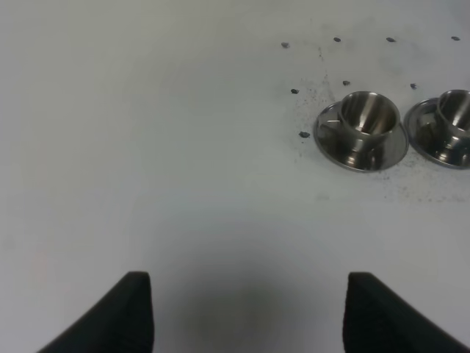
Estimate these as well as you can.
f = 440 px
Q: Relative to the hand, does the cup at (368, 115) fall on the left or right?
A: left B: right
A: B
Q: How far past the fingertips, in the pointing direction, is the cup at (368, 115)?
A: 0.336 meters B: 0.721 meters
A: A
